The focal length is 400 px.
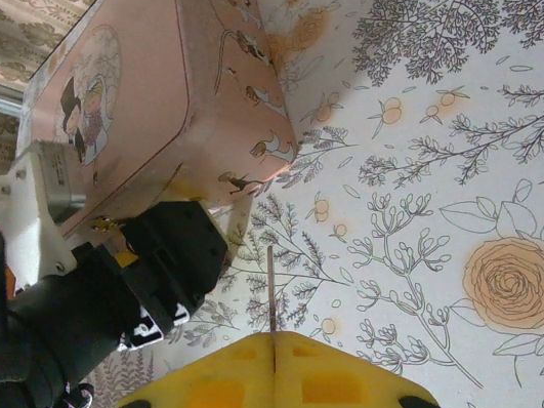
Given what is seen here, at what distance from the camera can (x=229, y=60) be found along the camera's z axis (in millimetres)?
233

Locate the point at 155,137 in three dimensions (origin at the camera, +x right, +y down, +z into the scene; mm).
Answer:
(-60, -34, 206)

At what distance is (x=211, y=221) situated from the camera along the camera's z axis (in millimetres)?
260

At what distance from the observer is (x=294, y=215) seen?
0.258m

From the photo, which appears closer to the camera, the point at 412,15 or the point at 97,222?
the point at 412,15

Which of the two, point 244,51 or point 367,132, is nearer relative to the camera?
point 367,132

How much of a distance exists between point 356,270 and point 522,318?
8.1 cm

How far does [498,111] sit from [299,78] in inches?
5.18

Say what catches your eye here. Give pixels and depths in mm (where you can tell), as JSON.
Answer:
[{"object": "pink box", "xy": [164, 69], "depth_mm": 211}, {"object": "key", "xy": [270, 294]}]

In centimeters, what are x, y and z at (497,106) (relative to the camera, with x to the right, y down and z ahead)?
(10.5, -4.6, 18.6)

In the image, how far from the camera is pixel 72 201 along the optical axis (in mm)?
222

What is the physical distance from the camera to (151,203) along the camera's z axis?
253 millimetres

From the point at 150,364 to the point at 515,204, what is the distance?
29.8 cm

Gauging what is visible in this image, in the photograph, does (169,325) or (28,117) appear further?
(28,117)

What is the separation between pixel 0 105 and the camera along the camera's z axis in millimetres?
791

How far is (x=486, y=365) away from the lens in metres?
0.172

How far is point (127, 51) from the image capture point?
24.6 centimetres

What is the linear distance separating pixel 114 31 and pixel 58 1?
1.436 ft
